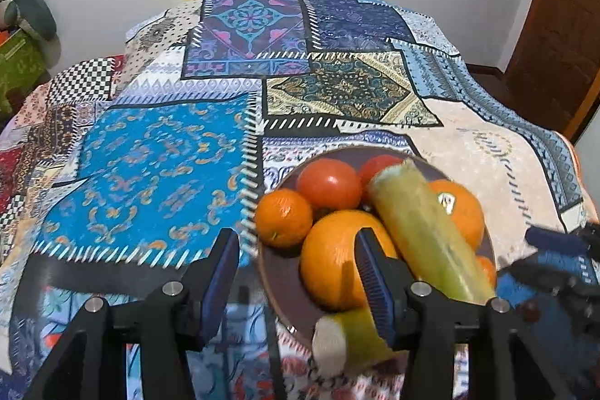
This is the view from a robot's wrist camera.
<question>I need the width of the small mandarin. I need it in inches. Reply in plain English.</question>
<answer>The small mandarin measures 1.5 in across.</answer>
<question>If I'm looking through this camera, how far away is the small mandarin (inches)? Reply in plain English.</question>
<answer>Relative to the camera, the small mandarin sits at a depth of 6.7 in.</answer>
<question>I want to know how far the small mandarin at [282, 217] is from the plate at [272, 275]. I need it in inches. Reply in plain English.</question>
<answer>Going straight from the small mandarin to the plate covers 1.5 in.</answer>
